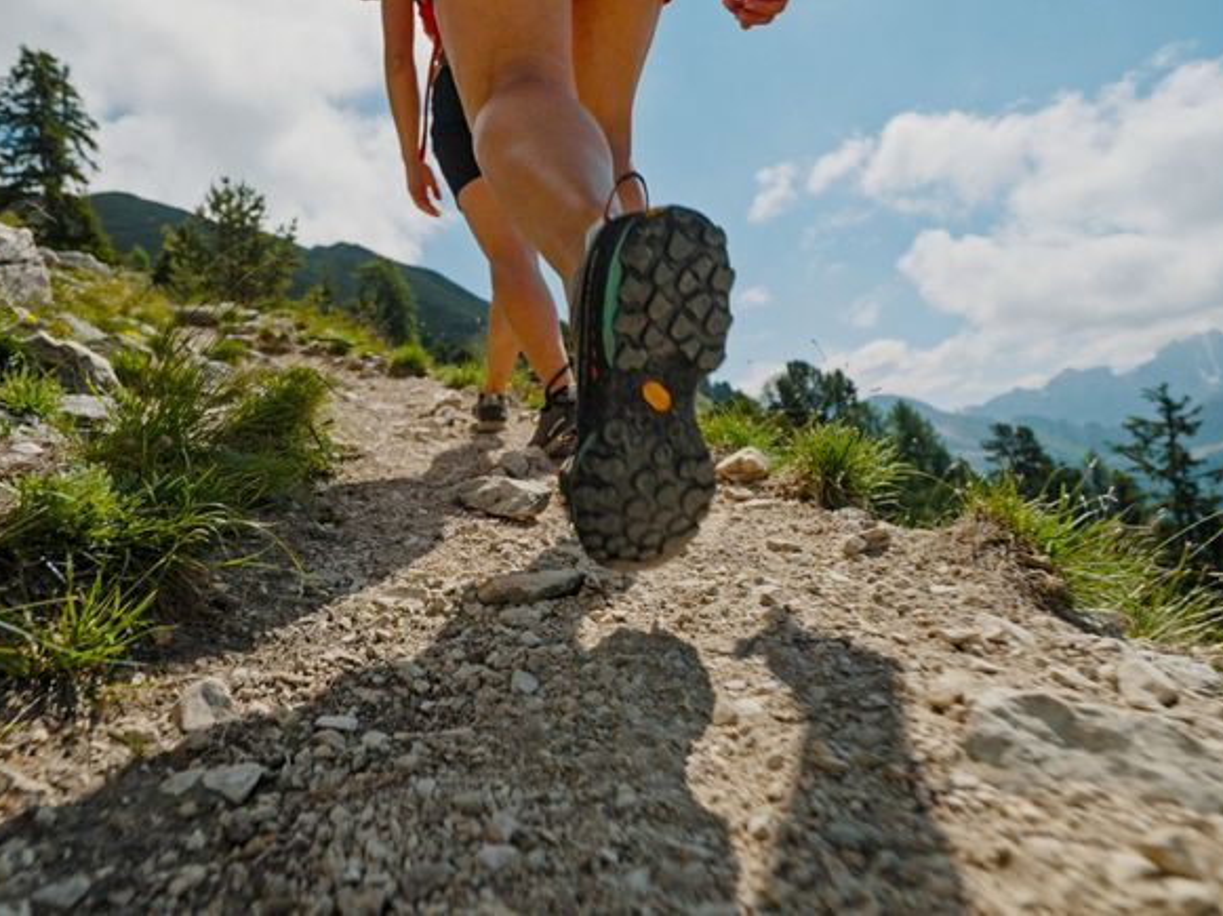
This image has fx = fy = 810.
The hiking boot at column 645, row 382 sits 61.1 cm from the camera.
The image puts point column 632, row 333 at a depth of 60.5 cm.
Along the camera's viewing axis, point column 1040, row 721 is 54.5 cm out.
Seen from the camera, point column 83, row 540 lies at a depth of 67.5 cm.
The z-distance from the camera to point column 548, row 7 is 71.8 cm.
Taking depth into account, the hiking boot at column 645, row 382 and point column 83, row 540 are 48.2 cm apart.
